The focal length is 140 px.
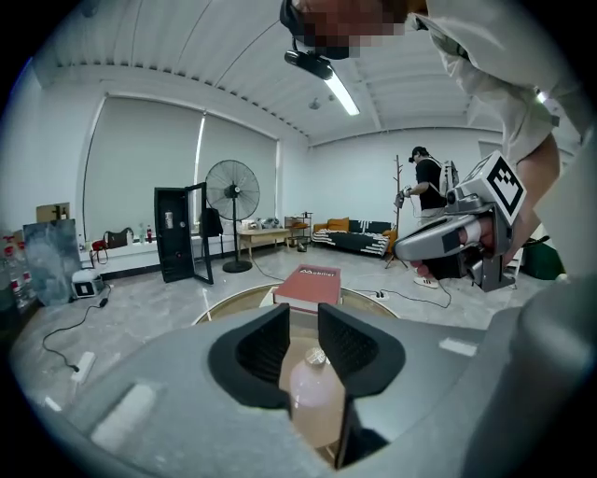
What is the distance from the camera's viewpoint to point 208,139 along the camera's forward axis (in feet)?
6.138

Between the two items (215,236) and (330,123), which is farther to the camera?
(330,123)

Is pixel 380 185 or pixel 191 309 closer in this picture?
pixel 191 309

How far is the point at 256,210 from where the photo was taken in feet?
9.480

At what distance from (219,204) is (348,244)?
227.7 centimetres

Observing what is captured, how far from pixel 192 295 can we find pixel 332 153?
3.915 m

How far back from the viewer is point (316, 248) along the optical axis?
3105 mm

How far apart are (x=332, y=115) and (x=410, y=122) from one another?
1.658 m

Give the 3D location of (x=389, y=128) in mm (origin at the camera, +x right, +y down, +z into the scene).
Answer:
(1879, -2295, 2256)

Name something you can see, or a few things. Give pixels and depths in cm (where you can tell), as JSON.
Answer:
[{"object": "container", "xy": [312, 396]}, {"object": "person", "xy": [429, 187]}, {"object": "standing fan", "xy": [230, 191], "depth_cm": 162.3}]

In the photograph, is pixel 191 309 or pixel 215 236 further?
pixel 215 236

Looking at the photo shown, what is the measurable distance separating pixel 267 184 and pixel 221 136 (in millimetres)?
1337

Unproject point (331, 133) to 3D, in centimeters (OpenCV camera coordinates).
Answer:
(77.8, -261.5, 305.2)

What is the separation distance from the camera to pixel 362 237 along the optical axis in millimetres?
2509

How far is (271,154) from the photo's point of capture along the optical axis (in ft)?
9.735

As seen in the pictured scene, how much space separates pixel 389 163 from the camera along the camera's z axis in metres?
2.523

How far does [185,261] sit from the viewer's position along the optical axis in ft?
4.553

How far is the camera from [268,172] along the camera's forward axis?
295.6 cm
